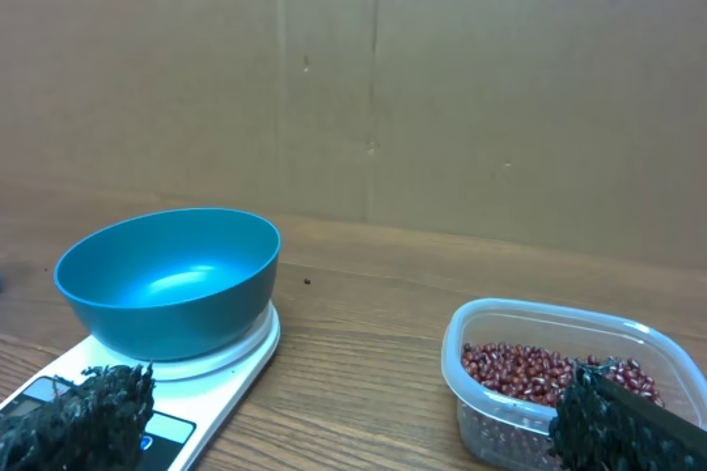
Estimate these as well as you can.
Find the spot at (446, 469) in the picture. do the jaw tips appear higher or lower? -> higher
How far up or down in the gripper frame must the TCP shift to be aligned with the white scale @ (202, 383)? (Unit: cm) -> down by 16.0
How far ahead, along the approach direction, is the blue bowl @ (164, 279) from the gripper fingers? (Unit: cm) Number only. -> 27.1
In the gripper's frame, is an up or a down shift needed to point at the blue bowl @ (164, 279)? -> down
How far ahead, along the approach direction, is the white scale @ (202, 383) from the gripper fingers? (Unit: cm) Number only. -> 16.5
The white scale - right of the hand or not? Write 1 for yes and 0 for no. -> 0
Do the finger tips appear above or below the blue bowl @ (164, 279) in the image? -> below
